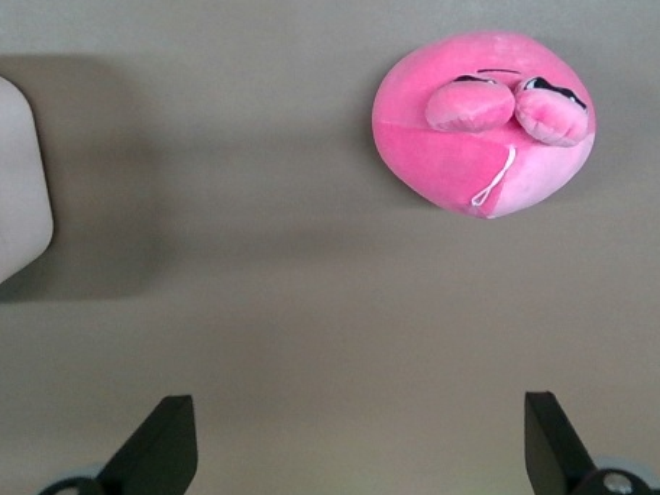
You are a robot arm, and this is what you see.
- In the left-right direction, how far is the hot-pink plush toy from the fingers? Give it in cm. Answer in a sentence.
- My estimate is 6.7 cm to the right.
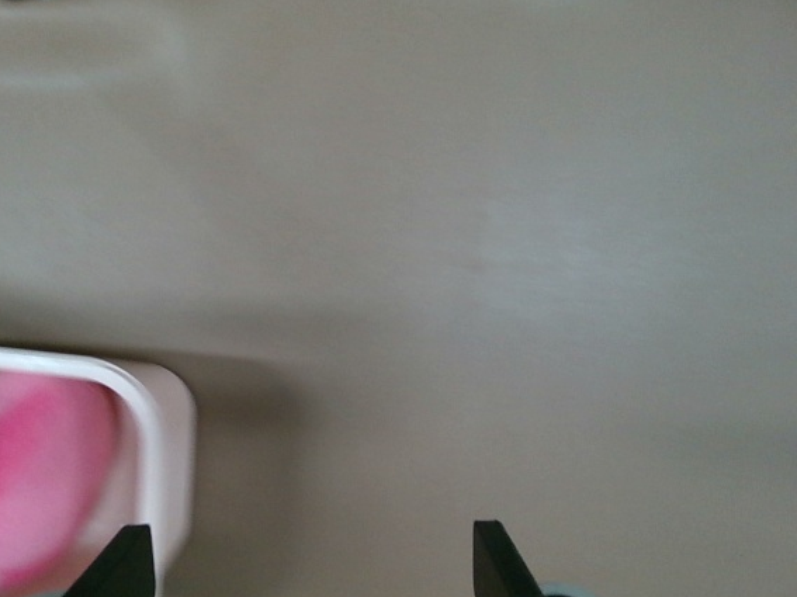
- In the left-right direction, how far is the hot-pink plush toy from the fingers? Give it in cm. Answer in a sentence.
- My estimate is 24.2 cm to the left.
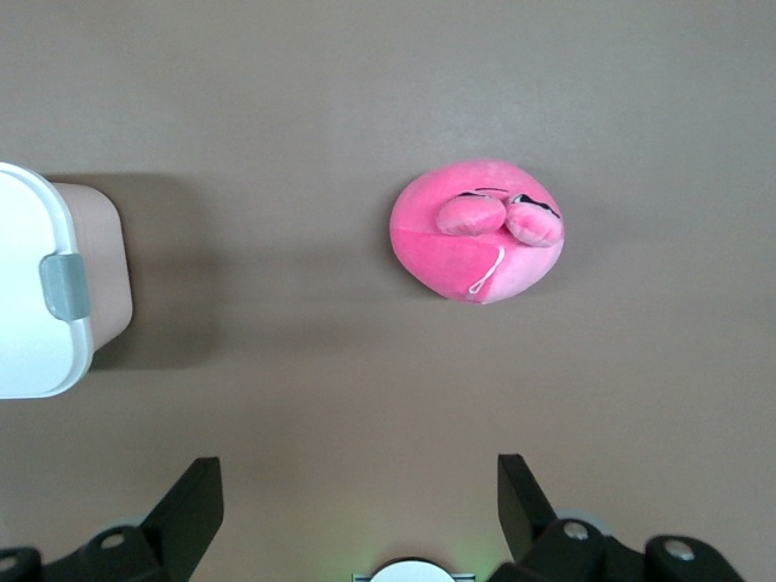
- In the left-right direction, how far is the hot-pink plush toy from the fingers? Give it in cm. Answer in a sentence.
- My estimate is 8.5 cm to the right.
